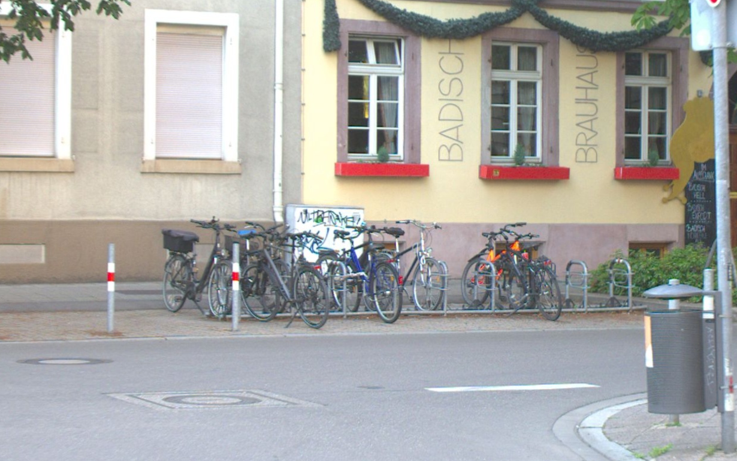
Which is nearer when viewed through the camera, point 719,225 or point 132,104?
point 132,104

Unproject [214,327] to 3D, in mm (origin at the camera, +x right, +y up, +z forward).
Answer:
(-1740, -1085, 23181)

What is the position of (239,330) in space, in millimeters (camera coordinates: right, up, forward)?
(-1446, -1114, 22941)

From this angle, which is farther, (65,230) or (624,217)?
(624,217)

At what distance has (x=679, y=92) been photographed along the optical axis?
3354cm

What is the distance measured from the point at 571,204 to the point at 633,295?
3.86m

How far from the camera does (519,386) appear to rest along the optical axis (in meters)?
16.5

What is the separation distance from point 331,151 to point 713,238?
689cm

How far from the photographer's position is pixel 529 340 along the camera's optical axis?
22218 mm

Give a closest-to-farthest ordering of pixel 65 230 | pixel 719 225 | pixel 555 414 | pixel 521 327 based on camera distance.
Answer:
1. pixel 555 414
2. pixel 521 327
3. pixel 65 230
4. pixel 719 225

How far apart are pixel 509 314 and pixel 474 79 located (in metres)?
6.01

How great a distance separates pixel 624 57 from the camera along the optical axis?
32311 millimetres

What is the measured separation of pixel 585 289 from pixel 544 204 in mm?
4874

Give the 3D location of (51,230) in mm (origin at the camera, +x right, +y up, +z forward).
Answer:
(-4335, -3, 28041)

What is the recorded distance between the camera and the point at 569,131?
3190 centimetres

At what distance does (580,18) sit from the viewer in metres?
31.9

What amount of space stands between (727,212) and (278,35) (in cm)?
827

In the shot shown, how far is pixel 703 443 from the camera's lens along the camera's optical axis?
1271 centimetres

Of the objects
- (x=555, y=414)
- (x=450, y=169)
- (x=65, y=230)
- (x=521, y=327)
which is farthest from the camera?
(x=450, y=169)

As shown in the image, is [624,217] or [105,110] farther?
[624,217]

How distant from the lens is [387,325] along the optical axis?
79.0 ft

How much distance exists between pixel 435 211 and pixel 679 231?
441 cm

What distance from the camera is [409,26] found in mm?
30523
